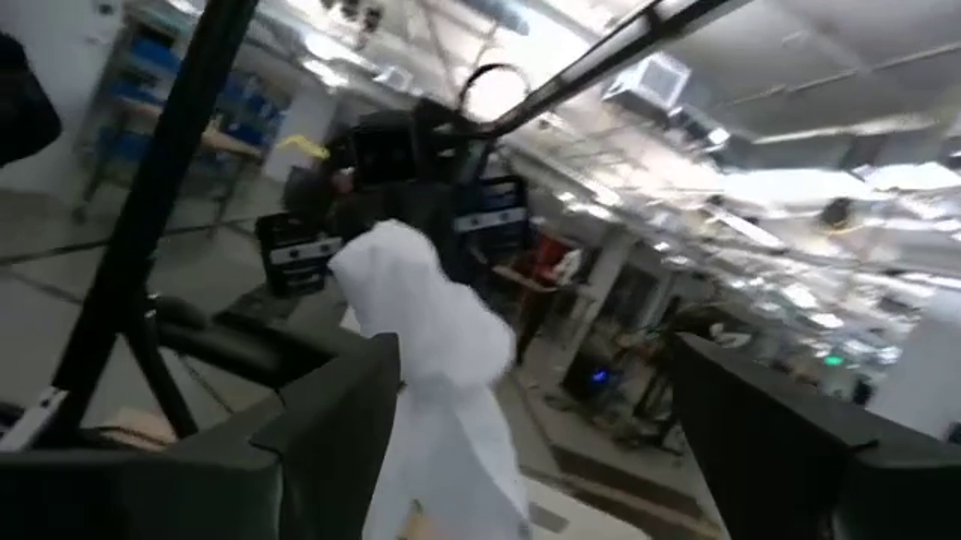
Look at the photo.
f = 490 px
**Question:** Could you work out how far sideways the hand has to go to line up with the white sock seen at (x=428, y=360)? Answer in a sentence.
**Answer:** The left/right displacement of the white sock seen at (x=428, y=360) relative to the tool tip is 3.9 centimetres left.

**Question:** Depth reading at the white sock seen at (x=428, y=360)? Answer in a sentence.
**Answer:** The depth of the white sock seen at (x=428, y=360) is 22.9 centimetres.

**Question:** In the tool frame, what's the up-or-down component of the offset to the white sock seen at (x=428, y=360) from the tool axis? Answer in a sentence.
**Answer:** To line the gripper up with the white sock seen at (x=428, y=360) in its own frame, it must move 6.4 centimetres down.

